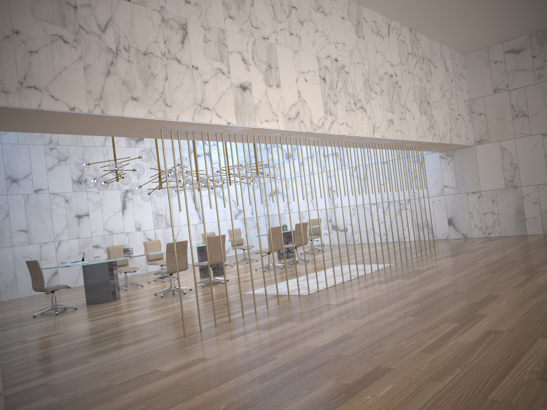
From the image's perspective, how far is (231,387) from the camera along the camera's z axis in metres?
3.72

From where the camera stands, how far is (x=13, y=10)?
4.17 meters

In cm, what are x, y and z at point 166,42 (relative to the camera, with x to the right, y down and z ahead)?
(-122, -185, 539)

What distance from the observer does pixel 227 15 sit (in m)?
6.18

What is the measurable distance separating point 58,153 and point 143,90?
8.47 m

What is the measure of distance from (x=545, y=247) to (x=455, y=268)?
102 inches

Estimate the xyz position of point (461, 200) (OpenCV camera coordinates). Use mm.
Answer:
(5225, -126, 13182)

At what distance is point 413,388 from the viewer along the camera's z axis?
329 centimetres

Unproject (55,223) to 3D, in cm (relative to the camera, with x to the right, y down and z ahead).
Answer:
(-562, 47, 1219)

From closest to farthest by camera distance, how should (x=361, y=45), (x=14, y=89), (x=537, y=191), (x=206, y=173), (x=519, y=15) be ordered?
(x=14, y=89)
(x=206, y=173)
(x=361, y=45)
(x=519, y=15)
(x=537, y=191)

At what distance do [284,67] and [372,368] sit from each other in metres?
4.65

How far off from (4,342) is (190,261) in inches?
350

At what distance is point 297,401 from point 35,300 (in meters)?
9.20

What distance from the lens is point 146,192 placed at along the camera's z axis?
10.8 m

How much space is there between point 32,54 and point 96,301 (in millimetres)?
5820

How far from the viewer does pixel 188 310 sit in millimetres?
7208

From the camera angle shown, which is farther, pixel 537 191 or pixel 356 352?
pixel 537 191

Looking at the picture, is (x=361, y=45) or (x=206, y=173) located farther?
(x=361, y=45)

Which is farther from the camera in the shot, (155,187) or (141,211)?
(141,211)

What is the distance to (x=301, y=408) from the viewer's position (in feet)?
10.4

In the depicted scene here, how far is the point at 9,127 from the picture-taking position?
483 centimetres

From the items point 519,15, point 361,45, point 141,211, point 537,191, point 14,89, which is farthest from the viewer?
point 141,211

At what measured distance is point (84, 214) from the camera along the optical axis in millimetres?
12787
